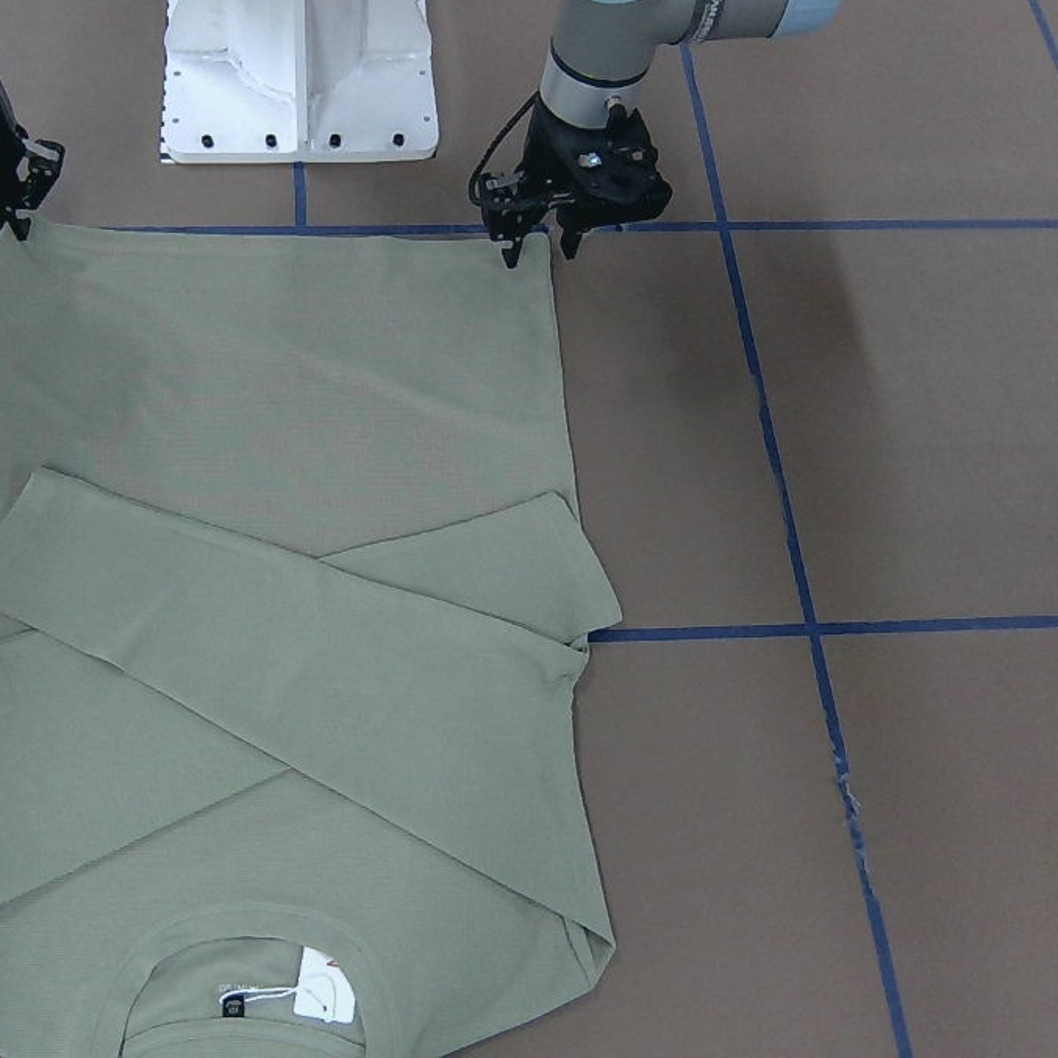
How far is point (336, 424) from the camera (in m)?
0.915
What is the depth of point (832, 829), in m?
0.795
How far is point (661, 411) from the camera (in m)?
0.934
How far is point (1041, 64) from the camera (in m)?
1.135
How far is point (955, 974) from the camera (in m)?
0.756
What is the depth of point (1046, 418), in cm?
95.9
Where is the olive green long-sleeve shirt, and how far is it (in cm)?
(266, 613), 84.0 cm
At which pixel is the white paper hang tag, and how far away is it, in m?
(324, 993), 0.728 m
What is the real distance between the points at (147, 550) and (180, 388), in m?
0.151
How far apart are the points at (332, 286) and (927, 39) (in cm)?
70.9
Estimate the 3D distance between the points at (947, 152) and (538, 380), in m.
0.512
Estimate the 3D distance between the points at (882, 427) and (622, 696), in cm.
34.9
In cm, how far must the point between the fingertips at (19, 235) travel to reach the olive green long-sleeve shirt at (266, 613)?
39.0
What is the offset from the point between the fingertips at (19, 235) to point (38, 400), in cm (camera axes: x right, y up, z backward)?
1.7, -14.1, 0.3
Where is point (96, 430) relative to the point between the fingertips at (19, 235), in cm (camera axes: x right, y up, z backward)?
6.9, -16.7, 1.3
